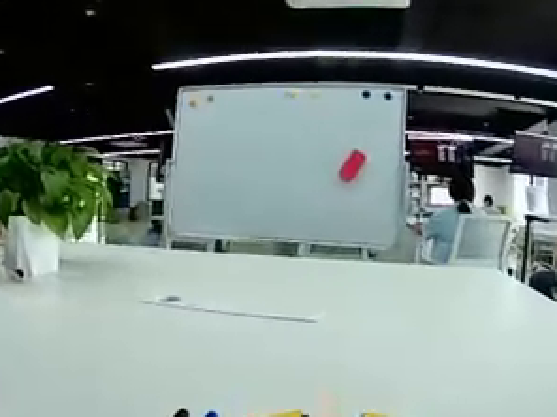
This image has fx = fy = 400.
Let's figure out how wide the whiteboard at x=260, y=154 is. [feet] Answer in JSON.
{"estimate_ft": 1.9}

